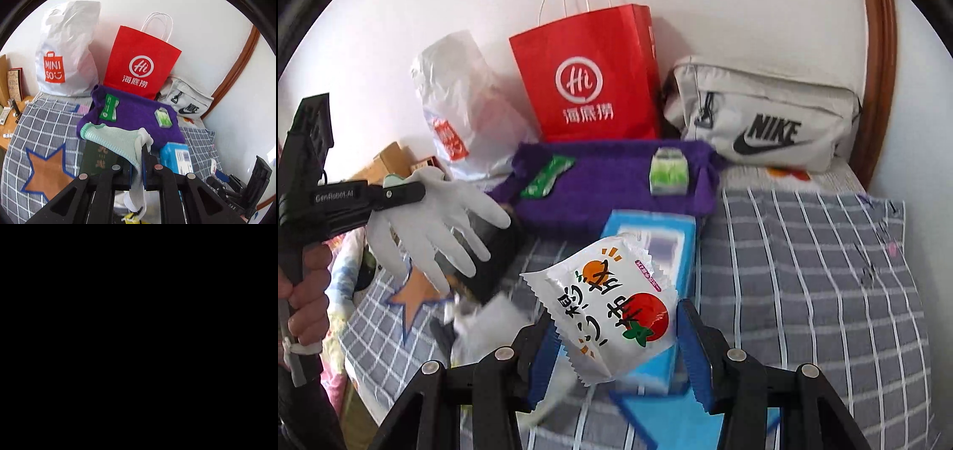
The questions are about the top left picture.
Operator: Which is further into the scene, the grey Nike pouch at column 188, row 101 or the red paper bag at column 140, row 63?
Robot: the grey Nike pouch
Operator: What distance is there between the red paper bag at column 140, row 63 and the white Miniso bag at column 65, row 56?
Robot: 9.3 inches
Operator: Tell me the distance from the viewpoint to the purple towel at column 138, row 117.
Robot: 15.3 inches
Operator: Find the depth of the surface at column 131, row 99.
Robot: 16.5 inches
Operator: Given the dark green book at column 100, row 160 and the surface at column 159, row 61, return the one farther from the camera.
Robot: the surface at column 159, row 61
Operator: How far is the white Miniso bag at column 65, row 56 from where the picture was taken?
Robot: 7.5 inches
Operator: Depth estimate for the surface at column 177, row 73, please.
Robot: 19.3 inches
